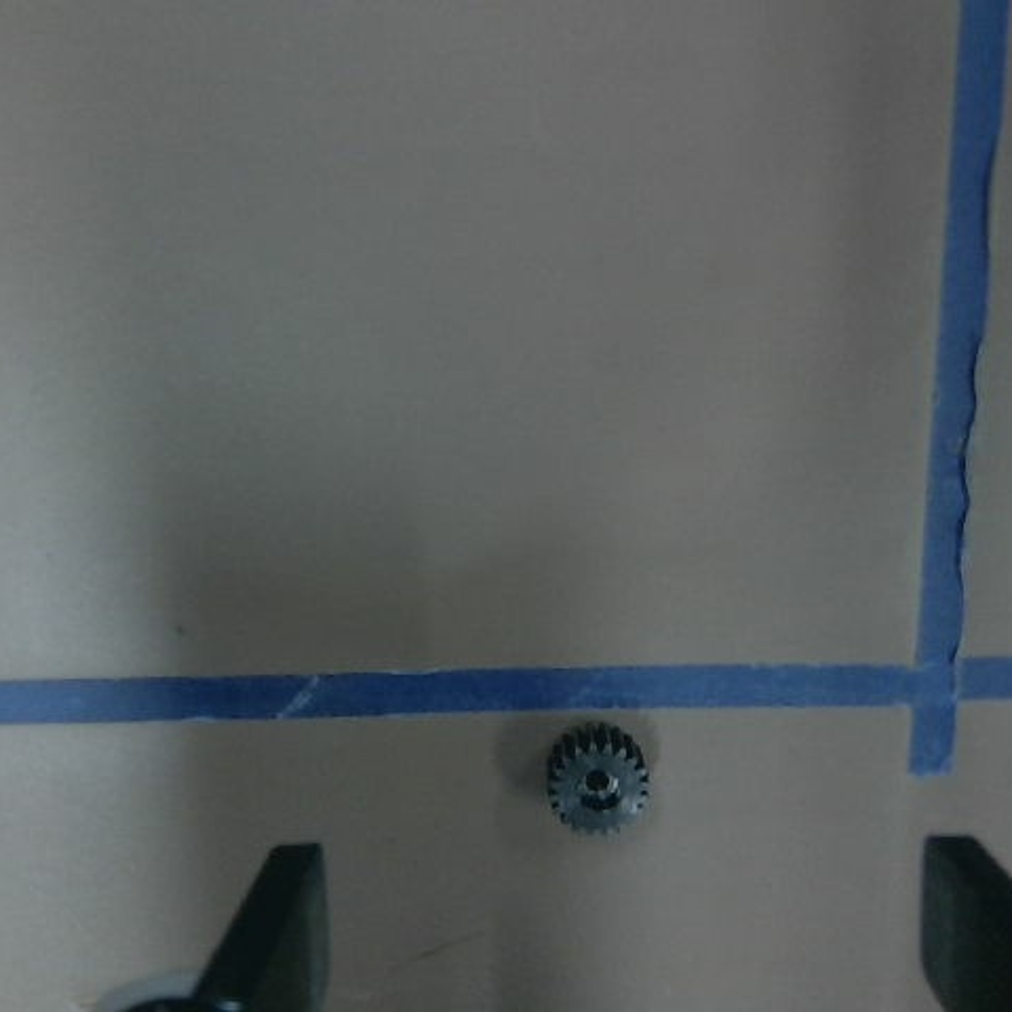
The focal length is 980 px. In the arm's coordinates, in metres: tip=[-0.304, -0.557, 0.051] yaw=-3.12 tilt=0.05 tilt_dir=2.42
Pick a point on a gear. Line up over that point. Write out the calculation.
Gear: at (599, 770)
Where the gripper would land: (594, 752)
Error right in the image ≈ 0.001 m
Error up in the image ≈ -0.005 m
Image right, in the arm's axes = (cos(yaw), sin(yaw)) = (cos(-3.12), sin(-3.12)) = (-1.000, -0.022)
Image up, in the arm's axes = (-sin(yaw), cos(yaw)) = (0.022, -1.000)
Move = error right × image right + error up × image up = 0.001 × (-1.000, -0.022) + (-0.005) × (0.022, -1.000) = (-0.001, 0.005) m
Goal = tip + move = (-0.304, -0.557) + (-0.001, 0.005) = (-0.305, -0.552) m
Distance to move = √((-0.001)² + 0.005²) = 0.005 m
Lined up before the move (within 0.02 m)? 0.005 < 0.02, so yes
